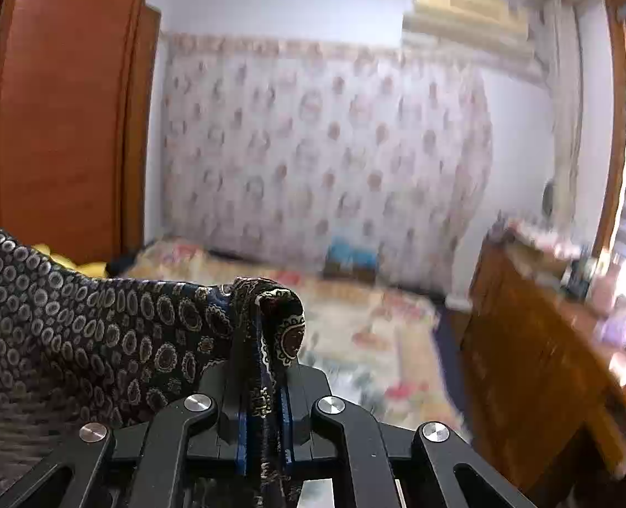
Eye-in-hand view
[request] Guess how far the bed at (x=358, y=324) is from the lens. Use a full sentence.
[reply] Measured from the camera, the bed at (x=358, y=324) is 1.33 meters away.
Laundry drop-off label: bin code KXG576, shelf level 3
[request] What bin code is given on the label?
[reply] The bin code is KXG576.
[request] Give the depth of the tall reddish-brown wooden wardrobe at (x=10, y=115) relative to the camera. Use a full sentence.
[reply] The range from the camera to the tall reddish-brown wooden wardrobe at (x=10, y=115) is 0.69 meters.
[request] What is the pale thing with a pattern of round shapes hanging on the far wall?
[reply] A curtain
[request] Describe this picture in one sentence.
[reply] A black gripper holds up a dark patterned cloth in a bedroom with a bed, a tall wardrobe and a curtain on the far wall.
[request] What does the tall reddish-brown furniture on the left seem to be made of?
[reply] Wood
